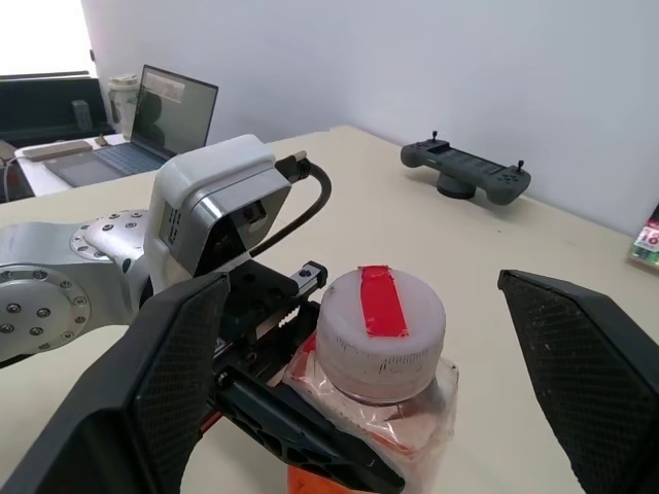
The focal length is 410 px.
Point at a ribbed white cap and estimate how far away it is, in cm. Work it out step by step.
Position in the image: (381, 334)
Edges: (317, 328), (443, 343)
Span in the image = sqrt((443 - 317)^2 + (343 - 328)^2) = 127 px
Real span: about 3.8 cm
Distance from the camera = focal length * real span / span in the image = 410 * 3.8 / 127 = 12.3 cm
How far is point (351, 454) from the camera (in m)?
0.124
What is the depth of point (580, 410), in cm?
7.2
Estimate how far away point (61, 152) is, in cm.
105.6
